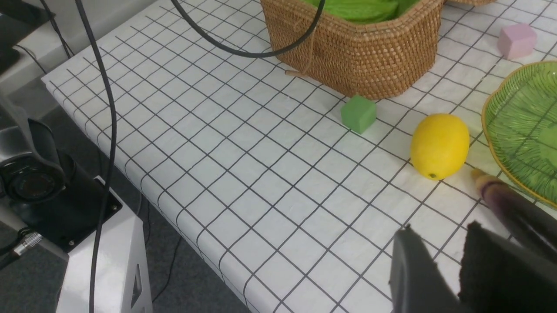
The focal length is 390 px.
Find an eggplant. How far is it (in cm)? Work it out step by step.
Pixel: (513, 209)
Edge pixels: (506, 228), (527, 199)
Apparent size = sqrt((527 - 506)^2 + (228 - 199)^2) = 36 px
Physical size ≈ 3.8 cm
Depth = focal length * physical size / apparent size = 390 * 3.8 / 36 = 41.2 cm
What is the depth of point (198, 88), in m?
0.690
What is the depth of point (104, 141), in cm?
65.8
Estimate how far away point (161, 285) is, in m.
1.352
